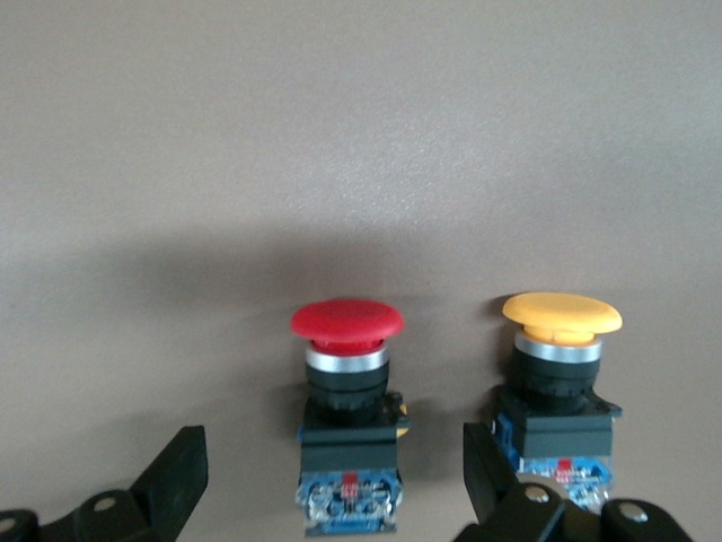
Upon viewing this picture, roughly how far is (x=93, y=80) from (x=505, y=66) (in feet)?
0.488

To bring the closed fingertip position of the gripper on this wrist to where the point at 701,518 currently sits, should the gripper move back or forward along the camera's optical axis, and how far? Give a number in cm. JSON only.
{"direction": "forward", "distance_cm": 2.3}

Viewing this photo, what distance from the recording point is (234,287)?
0.538 ft

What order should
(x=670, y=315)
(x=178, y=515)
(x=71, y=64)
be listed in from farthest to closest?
(x=670, y=315) → (x=71, y=64) → (x=178, y=515)

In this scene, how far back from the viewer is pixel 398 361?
172 mm

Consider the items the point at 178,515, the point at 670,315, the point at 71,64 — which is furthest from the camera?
the point at 670,315

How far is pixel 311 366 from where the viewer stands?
146 mm

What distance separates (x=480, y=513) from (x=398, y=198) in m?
0.108

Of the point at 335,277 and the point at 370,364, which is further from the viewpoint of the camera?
the point at 335,277

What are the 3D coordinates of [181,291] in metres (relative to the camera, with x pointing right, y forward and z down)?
(-0.068, 0.163, 0.007)

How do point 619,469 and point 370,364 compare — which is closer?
point 370,364

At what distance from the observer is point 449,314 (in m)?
0.170

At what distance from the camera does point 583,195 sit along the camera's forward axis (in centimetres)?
16.8

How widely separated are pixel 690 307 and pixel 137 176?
0.222 m

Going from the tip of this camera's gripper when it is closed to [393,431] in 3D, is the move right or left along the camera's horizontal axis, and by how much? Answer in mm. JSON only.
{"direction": "right", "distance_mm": 21}

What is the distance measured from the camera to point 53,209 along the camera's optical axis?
0.157m

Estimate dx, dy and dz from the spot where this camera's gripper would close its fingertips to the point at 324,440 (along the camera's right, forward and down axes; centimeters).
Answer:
(-0.2, -1.9, -0.4)

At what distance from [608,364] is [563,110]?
0.336ft

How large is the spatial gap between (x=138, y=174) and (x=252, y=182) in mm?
41

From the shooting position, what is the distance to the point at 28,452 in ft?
0.544

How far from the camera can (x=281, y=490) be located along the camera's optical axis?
17.5cm

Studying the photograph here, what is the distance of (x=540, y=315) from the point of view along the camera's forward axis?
0.482ft

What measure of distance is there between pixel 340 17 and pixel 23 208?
13.3 centimetres

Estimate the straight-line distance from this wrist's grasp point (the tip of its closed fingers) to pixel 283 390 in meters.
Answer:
0.025

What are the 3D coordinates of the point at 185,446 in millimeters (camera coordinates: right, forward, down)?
(-55, 133, 53)

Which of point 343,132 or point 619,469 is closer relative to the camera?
point 343,132

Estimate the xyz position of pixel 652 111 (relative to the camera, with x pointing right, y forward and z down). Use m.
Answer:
(0.111, 0.166, -0.062)
